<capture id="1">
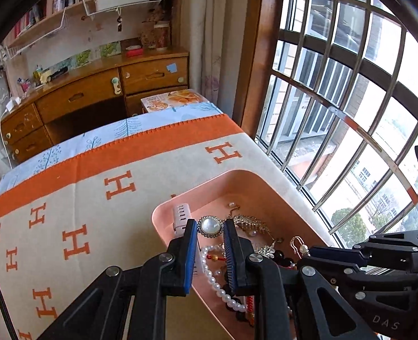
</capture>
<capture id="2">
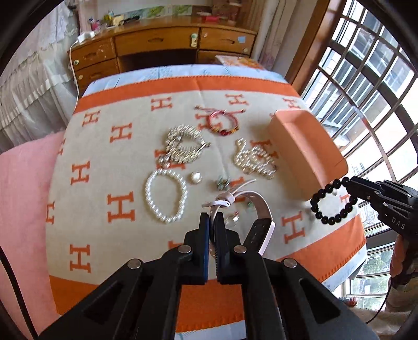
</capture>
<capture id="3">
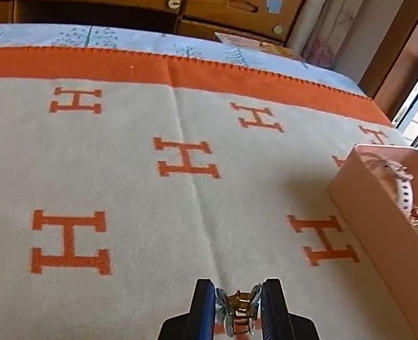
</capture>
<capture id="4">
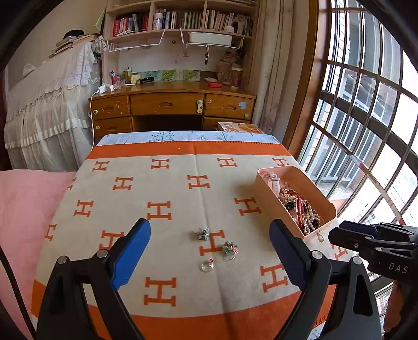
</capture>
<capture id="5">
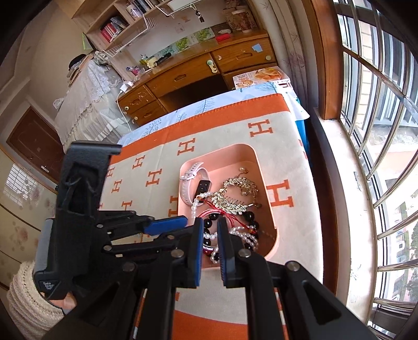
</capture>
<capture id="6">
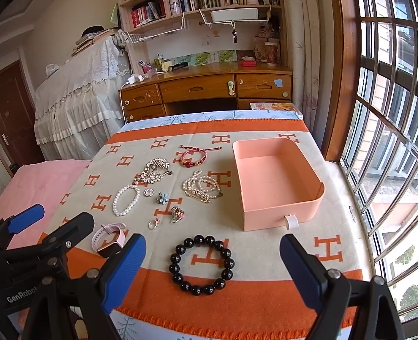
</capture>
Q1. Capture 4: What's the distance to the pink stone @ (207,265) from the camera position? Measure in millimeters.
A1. Approx. 215 millimetres

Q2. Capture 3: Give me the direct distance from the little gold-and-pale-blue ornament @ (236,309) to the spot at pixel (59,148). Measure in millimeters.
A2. Approx. 176 millimetres

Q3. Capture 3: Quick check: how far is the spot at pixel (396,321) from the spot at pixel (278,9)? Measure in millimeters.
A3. Approx. 926 millimetres

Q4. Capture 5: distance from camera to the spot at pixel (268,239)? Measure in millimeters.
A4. Approx. 188 millimetres

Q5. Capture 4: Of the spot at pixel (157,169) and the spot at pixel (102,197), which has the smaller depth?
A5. The spot at pixel (102,197)

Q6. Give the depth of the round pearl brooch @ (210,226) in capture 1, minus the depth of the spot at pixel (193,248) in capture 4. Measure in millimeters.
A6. -114 millimetres

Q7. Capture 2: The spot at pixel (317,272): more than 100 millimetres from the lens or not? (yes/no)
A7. Yes

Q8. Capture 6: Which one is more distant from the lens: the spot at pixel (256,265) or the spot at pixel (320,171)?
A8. The spot at pixel (320,171)

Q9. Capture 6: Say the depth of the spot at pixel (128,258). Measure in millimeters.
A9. Approx. 82 millimetres

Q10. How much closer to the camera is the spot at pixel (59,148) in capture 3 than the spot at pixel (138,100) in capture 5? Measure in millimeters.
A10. 768 millimetres

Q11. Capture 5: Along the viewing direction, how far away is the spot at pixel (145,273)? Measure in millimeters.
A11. Approx. 66 millimetres

